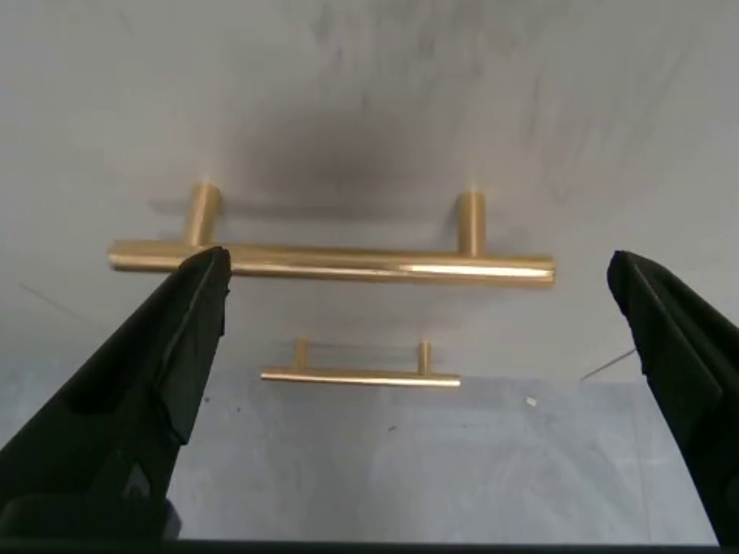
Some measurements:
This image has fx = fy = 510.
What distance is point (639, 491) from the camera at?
I'd estimate 0.530 metres.
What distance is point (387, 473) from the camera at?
I'd estimate 0.547 metres.
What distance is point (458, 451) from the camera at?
I'd estimate 0.554 metres.
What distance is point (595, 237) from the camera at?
I'd estimate 0.194 metres.
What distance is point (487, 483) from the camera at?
I'd estimate 0.539 metres.
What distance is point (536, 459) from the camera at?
I'd estimate 0.548 metres.
